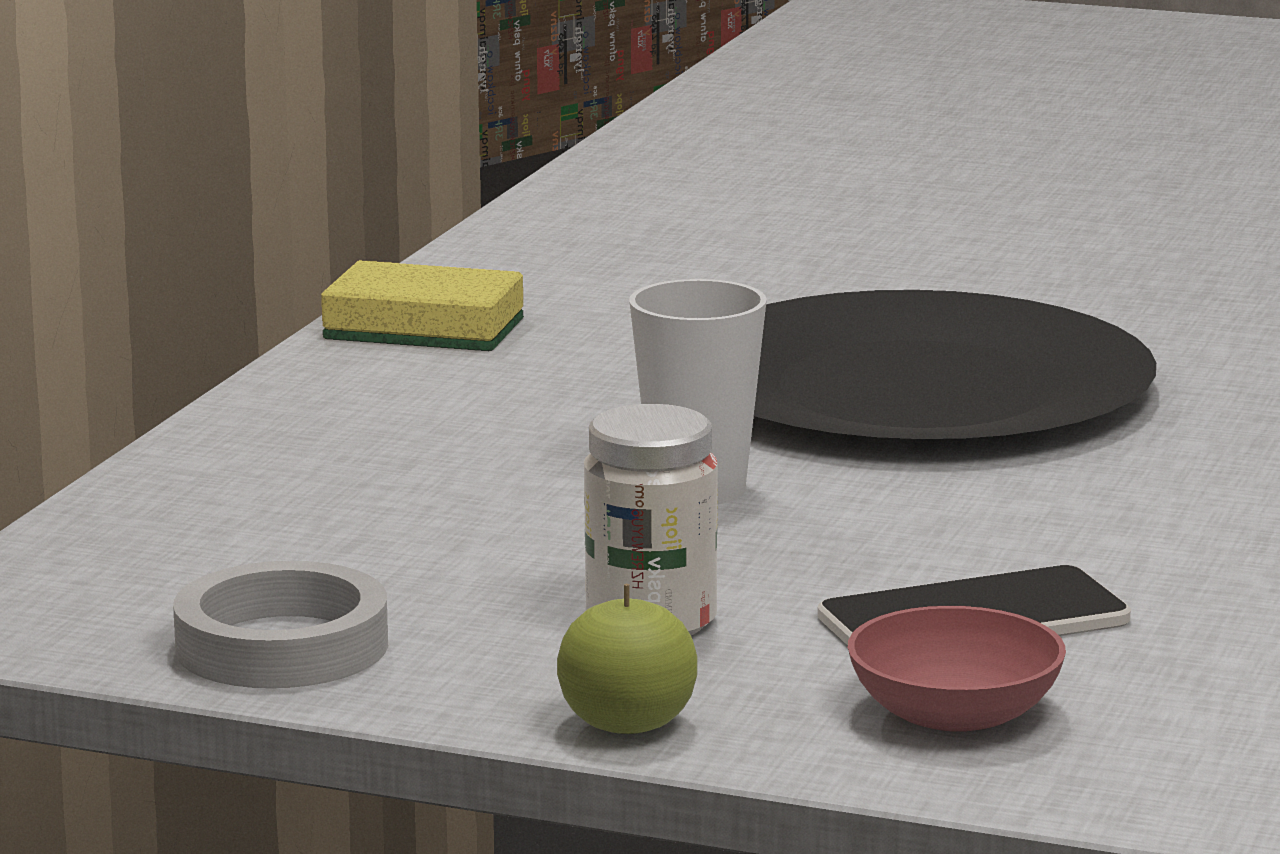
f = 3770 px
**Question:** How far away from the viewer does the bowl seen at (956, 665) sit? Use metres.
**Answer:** about 1.74 meters

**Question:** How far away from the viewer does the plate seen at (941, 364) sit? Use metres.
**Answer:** about 2.17 meters

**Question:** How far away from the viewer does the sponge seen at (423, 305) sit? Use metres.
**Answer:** about 2.21 meters

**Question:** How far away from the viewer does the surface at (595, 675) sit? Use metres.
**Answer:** about 1.66 meters

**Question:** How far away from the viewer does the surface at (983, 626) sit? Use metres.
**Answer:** about 1.74 meters

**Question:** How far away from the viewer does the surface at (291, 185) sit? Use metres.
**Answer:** about 2.95 meters

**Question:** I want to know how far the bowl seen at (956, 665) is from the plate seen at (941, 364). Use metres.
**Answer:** about 0.46 meters

